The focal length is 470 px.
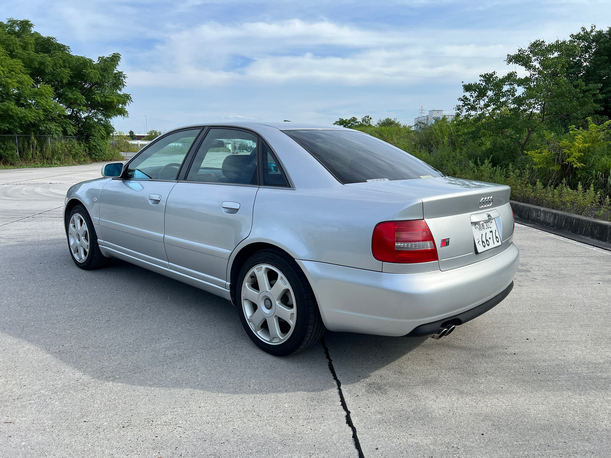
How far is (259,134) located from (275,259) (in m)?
0.96

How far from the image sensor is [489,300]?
2906mm

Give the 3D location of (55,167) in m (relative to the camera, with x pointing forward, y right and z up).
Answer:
(25.28, -13.40, 3.29)

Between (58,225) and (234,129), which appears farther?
(58,225)

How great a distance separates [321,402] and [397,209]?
113 cm

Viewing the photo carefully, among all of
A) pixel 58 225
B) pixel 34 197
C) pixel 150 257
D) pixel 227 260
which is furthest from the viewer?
pixel 34 197

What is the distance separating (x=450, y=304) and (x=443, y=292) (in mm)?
115

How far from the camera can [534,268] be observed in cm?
524

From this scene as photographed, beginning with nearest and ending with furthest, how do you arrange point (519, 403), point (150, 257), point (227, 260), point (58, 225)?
point (519, 403) < point (227, 260) < point (150, 257) < point (58, 225)

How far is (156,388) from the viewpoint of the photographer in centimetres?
272

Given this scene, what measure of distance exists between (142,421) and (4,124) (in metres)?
27.8

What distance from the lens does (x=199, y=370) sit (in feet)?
9.60

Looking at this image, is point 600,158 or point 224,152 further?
point 600,158

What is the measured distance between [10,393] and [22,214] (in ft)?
24.0

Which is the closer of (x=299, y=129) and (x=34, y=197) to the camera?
(x=299, y=129)

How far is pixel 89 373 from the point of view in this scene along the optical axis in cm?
288

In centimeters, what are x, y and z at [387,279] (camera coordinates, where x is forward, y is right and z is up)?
(250, 43, -27)

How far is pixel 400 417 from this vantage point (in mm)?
2447

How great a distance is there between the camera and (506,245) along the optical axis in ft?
10.5

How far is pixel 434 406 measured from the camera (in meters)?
2.55

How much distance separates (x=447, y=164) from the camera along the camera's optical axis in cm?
1215

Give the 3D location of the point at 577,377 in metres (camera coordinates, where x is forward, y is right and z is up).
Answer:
(2.88, 1.66, -0.91)

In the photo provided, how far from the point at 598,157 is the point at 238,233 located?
8.31 meters
